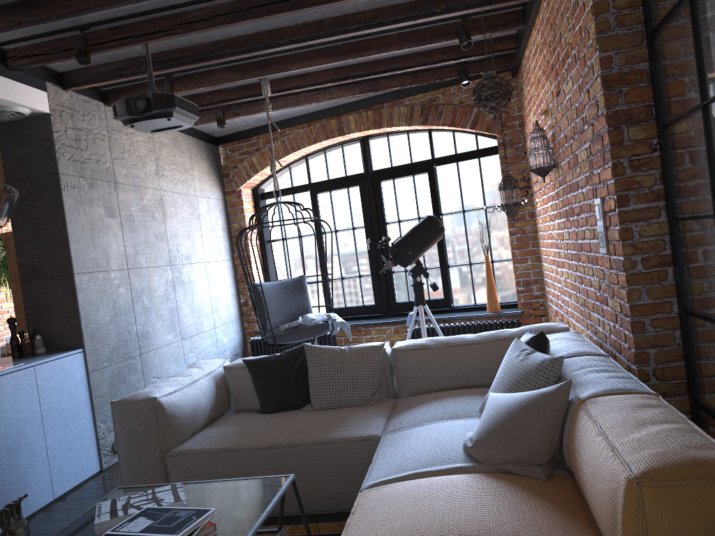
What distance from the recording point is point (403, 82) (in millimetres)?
5387

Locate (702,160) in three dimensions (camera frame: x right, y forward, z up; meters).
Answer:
(1.20, 2.14, 0.39)

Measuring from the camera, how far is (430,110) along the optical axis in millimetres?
5814

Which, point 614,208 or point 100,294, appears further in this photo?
point 100,294

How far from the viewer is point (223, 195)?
692 centimetres

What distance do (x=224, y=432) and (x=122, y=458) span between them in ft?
1.69

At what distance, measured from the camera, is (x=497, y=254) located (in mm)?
43114

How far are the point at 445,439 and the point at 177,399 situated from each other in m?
1.50

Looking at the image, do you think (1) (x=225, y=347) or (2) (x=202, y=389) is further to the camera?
(1) (x=225, y=347)

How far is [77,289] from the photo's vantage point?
4139 mm

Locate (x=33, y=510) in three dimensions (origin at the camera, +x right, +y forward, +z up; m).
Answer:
(-1.83, 3.51, -1.35)

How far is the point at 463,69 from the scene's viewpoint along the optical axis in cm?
522

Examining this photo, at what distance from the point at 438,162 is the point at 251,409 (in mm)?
3375

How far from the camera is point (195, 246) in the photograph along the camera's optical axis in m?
6.05

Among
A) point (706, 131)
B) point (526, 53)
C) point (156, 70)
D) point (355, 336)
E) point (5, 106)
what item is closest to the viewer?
point (706, 131)

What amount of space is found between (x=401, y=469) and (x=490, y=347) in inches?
52.8

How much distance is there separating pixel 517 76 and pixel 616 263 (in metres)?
3.13

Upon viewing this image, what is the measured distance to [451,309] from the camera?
612 centimetres

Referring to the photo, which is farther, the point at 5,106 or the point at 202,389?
the point at 5,106

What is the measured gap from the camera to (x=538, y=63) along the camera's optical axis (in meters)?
4.16

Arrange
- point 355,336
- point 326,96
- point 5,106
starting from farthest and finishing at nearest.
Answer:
point 355,336, point 326,96, point 5,106

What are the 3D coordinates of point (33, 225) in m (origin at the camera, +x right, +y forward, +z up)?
(-2.17, 4.15, 0.31)

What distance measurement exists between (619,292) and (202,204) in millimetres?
4605
